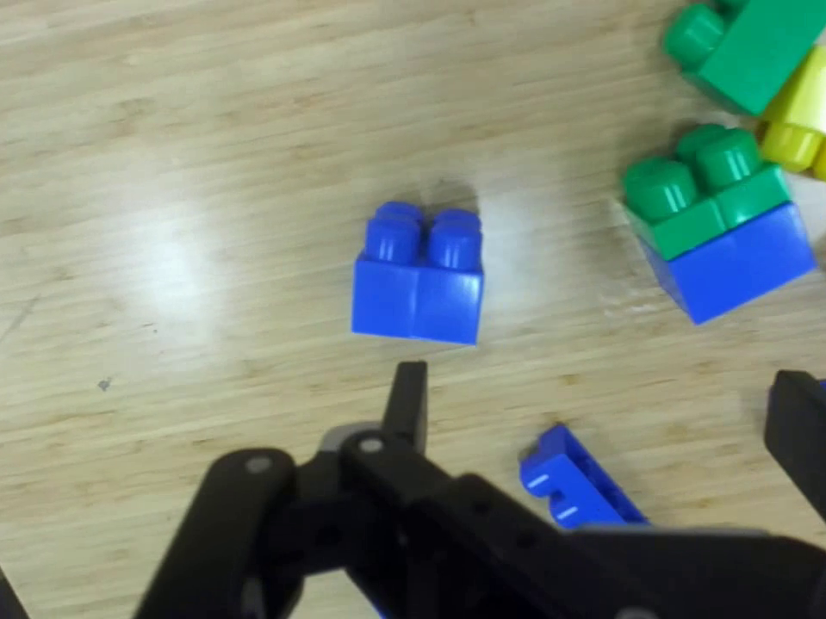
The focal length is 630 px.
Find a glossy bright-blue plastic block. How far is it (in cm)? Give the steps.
Location: (418, 264)
Edges: (355, 265), (483, 278)
Apparent size = sqrt((483 - 355)^2 + (278 - 265)^2) = 129 px
Real size: about 6.3 cm
Depth = focal length * real size / apparent size = 630 * 6.3 / 129 = 30.8 cm
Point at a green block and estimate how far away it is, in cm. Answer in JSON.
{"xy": [740, 47], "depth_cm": 29.8}
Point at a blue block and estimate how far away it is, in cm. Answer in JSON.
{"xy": [563, 475], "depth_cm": 38.5}
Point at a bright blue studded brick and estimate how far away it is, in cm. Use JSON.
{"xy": [759, 256], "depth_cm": 30.8}
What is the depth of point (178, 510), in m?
0.423
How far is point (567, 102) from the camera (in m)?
0.335
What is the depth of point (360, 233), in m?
0.358
